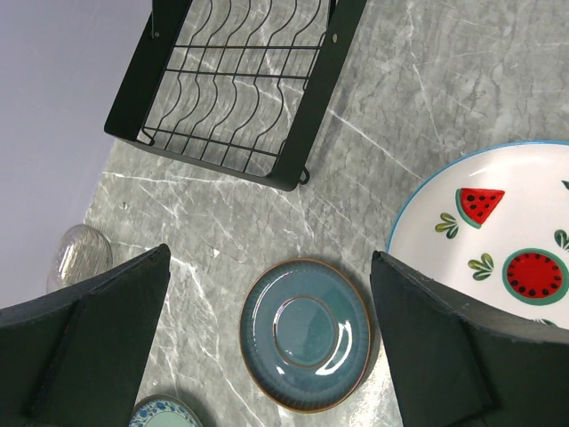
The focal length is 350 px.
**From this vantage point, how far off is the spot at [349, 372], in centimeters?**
30.9

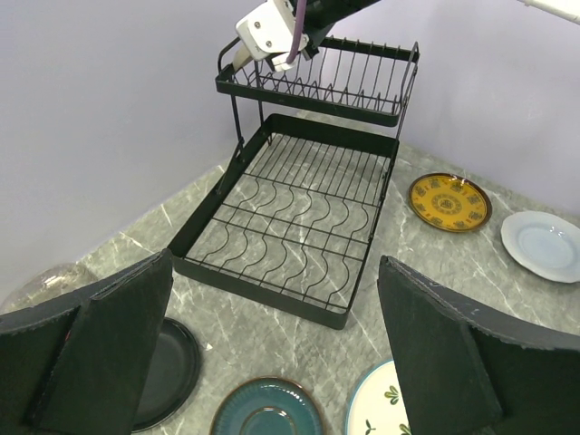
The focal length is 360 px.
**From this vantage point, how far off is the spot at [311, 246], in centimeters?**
61.1

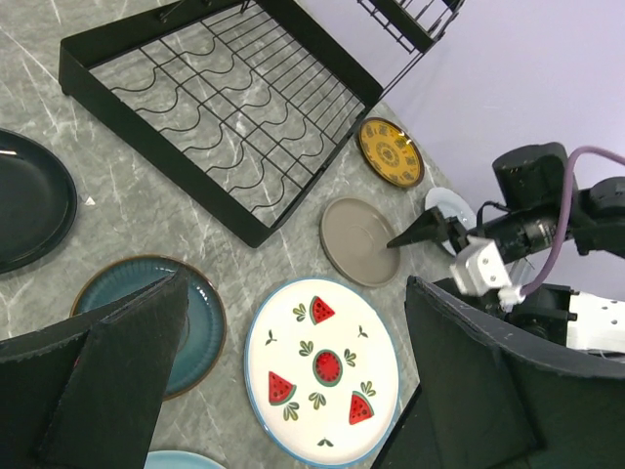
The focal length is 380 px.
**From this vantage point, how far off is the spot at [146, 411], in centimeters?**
11.3

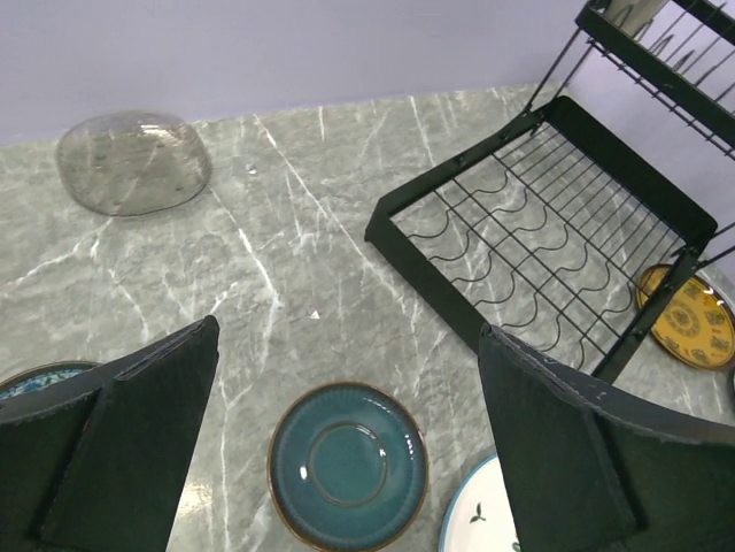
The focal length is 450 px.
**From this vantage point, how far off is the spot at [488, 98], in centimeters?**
72.5

